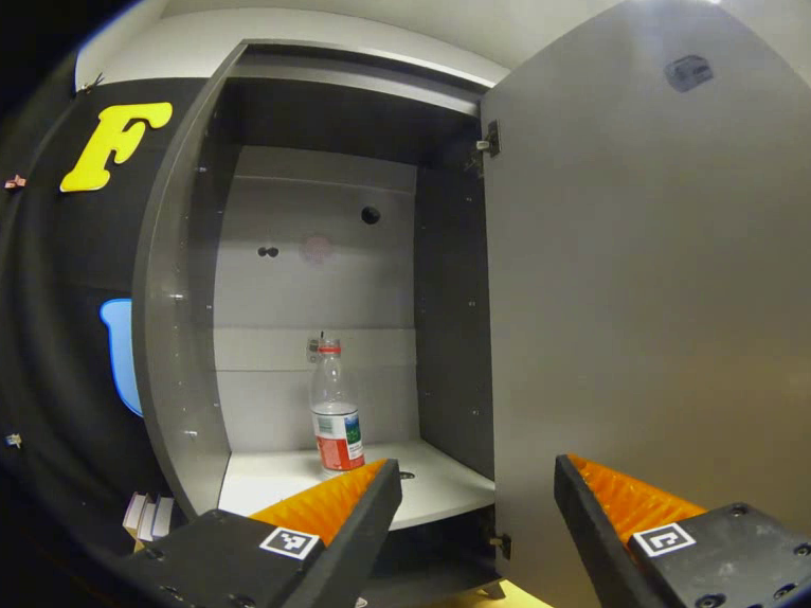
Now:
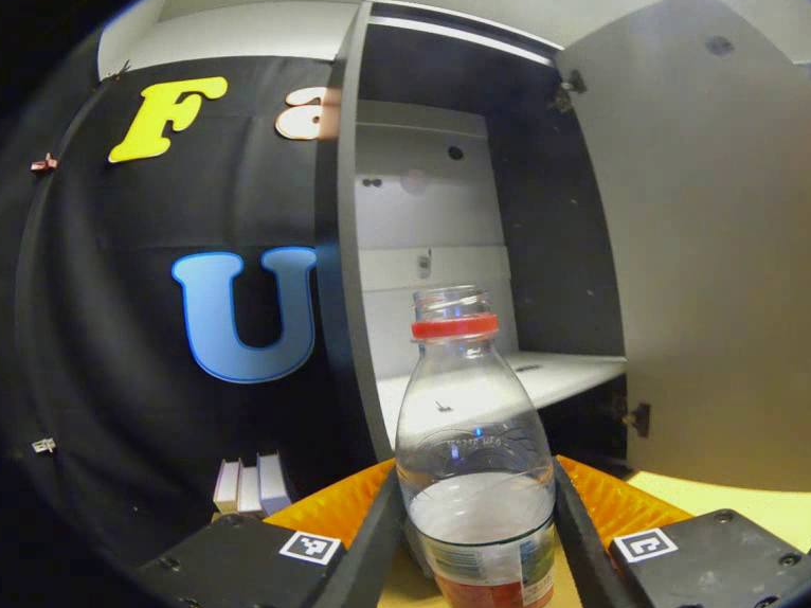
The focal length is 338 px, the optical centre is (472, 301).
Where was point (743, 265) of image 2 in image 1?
[636, 446]
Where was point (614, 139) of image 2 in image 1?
[518, 229]
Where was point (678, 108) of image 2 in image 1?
[605, 195]
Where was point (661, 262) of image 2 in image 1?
[539, 407]
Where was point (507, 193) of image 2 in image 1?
[418, 266]
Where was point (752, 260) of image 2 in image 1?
[650, 444]
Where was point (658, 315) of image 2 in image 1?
[528, 462]
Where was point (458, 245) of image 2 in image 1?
[356, 326]
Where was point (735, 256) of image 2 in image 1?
[628, 433]
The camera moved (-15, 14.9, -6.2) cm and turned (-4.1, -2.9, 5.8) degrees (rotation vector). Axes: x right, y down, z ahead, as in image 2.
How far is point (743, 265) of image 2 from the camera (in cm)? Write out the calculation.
In image 1: (636, 446)
Lens distortion: too large to triangulate
Depth by eye ~ 29.2 cm
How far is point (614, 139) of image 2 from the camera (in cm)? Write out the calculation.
In image 1: (518, 229)
Lens distortion: too large to triangulate
Depth by eye ~ 41.2 cm
